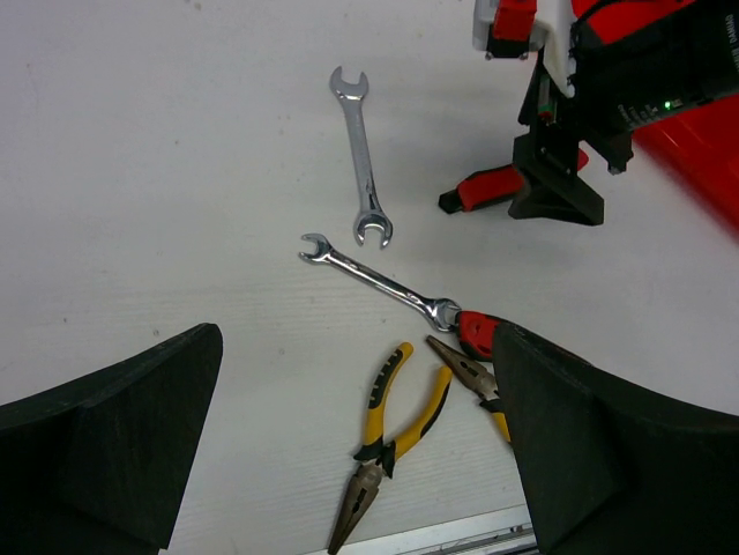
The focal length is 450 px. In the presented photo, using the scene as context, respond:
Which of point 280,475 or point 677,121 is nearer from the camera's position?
point 280,475

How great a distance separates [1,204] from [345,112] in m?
0.270

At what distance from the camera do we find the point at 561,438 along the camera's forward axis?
9.5 centimetres

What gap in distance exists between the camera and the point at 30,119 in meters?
0.332

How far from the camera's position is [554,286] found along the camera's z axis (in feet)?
1.362

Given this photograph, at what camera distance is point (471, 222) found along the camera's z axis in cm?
40.7

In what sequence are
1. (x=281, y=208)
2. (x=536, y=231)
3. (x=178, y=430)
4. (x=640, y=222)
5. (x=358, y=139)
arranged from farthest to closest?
(x=640, y=222) → (x=536, y=231) → (x=358, y=139) → (x=281, y=208) → (x=178, y=430)

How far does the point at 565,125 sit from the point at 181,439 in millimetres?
283

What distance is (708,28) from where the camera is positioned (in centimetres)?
23.2

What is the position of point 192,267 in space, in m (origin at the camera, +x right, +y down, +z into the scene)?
(-0.136, -0.012, 0.338)

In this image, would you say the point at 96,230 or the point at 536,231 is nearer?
the point at 96,230

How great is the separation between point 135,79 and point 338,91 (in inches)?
6.53

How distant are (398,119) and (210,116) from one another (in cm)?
16.3

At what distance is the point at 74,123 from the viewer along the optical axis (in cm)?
33.9

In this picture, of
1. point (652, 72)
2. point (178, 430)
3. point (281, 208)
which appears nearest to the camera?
point (178, 430)

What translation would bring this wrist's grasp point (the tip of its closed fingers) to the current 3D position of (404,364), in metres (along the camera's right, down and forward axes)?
(0.032, 0.048, 0.214)

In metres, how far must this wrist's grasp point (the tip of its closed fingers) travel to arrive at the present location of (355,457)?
0.216

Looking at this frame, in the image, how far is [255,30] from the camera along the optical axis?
15.53 inches

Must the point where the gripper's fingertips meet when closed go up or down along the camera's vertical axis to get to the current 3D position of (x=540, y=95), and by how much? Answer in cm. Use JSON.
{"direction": "up", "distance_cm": 13.5}

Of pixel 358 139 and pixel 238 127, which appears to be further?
pixel 358 139

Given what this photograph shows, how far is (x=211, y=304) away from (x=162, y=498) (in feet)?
0.785

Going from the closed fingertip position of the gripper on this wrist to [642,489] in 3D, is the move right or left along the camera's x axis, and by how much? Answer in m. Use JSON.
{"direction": "right", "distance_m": 0.046}

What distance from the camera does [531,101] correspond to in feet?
0.958

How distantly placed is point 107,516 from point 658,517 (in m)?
0.097

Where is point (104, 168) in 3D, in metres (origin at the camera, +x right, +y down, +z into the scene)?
(-0.202, -0.087, 0.337)

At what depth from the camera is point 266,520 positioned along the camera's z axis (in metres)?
0.315

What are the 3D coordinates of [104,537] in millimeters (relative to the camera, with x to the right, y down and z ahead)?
(-53, 50, 88)
